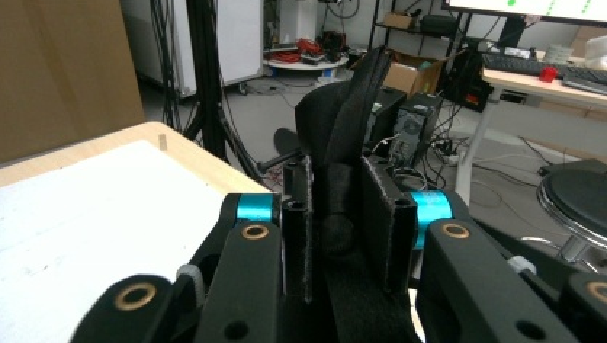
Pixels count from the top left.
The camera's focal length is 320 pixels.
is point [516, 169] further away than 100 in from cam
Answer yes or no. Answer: No
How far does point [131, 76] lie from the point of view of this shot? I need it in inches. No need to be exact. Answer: About 70 in
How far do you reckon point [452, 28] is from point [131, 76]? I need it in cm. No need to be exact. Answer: About 232 cm
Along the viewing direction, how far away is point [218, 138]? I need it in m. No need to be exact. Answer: About 1.47 m
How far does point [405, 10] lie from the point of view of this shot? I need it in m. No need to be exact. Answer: About 2.94 m
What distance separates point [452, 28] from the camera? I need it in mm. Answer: About 2451 mm
